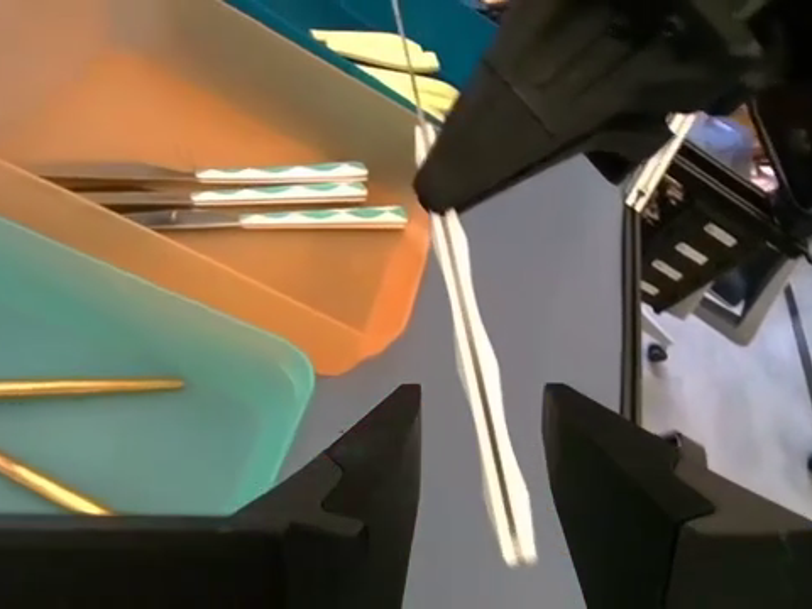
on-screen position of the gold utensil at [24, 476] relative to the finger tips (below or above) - below
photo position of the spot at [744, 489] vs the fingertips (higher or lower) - lower
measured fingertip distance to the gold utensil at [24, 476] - 0.219 m
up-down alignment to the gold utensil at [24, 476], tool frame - down: 0.087 m
